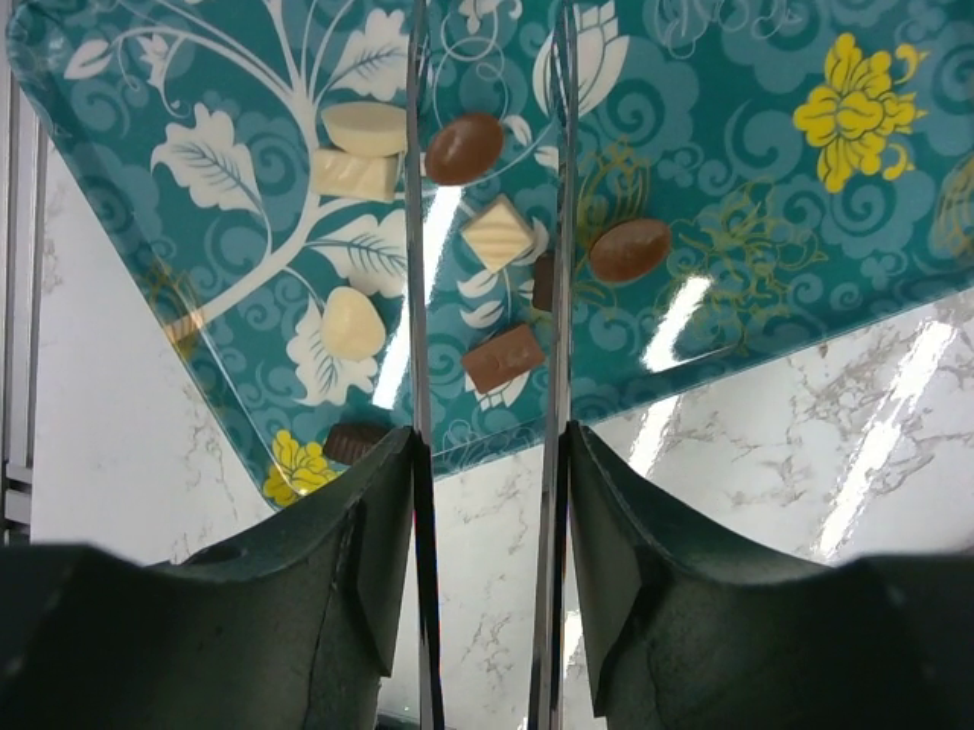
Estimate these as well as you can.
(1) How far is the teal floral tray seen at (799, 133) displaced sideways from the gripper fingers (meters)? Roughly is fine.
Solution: About 0.13 m to the right.
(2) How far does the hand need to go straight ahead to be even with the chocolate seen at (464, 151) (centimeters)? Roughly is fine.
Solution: That'd be 14 cm.
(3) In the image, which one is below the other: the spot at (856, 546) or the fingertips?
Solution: The spot at (856, 546) appears below the fingertips in the image.
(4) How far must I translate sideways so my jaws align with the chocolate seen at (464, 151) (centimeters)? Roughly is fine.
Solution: It comes to 1 cm to the left.
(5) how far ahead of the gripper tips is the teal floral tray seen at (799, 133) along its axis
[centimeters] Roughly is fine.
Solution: 16 cm from the fingertips.
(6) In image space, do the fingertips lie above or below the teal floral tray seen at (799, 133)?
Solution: The fingertips appear below the teal floral tray seen at (799, 133) in the photo.
